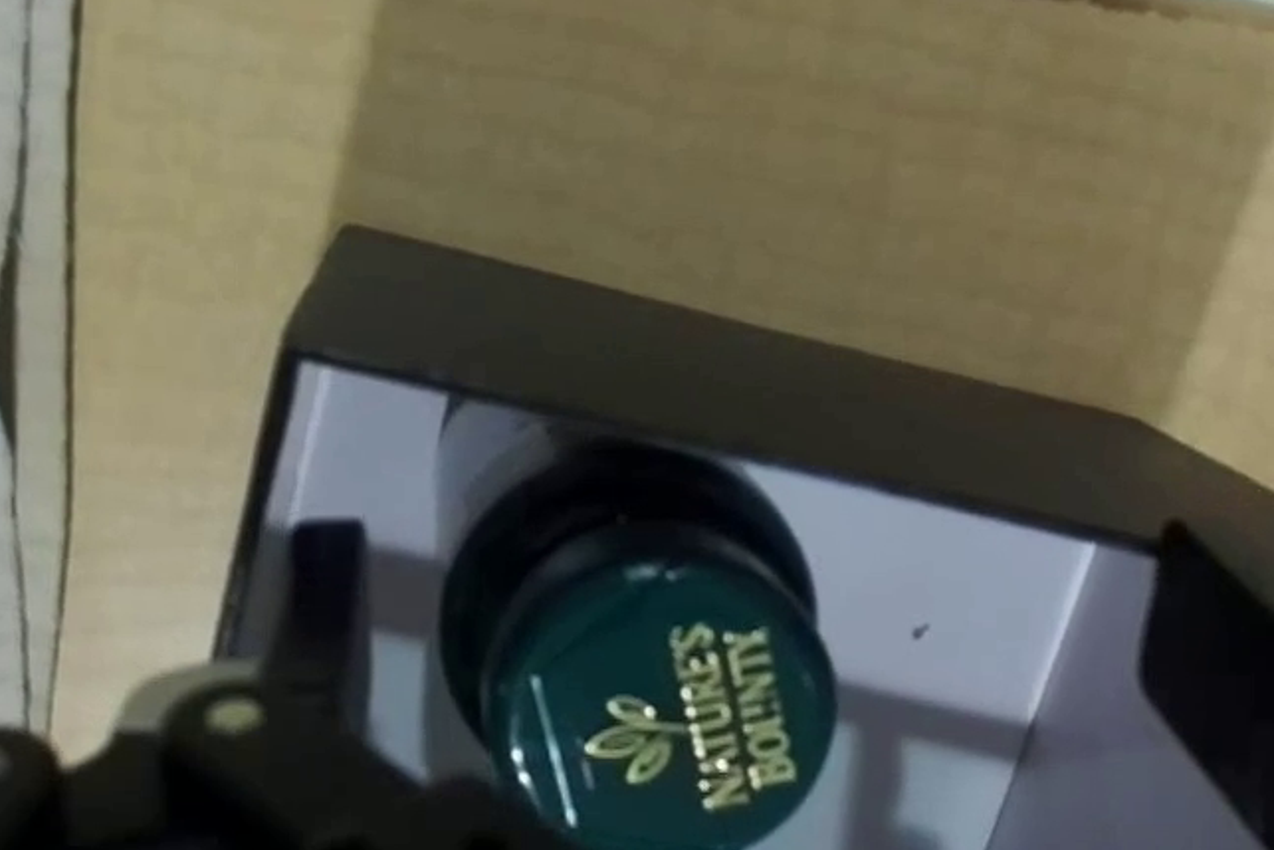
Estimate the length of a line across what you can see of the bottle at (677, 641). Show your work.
Real size ≈ 4.7 cm
Endpoints: (438, 637), (823, 645)
Apparent size = sqrt((823 - 438)^2 + (645 - 637)^2) = 385 px
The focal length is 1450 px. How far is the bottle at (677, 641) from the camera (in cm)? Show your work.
Distance = focal length * real size / apparent size = 1450 * 4.7 / 385 = 17.7 cm
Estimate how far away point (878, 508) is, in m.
0.268
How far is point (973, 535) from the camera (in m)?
0.270
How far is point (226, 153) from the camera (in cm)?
25.2
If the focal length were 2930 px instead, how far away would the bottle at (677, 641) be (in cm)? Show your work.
Distance = focal length * real size / apparent size = 2930 * 4.7 / 385 = 35.8 cm
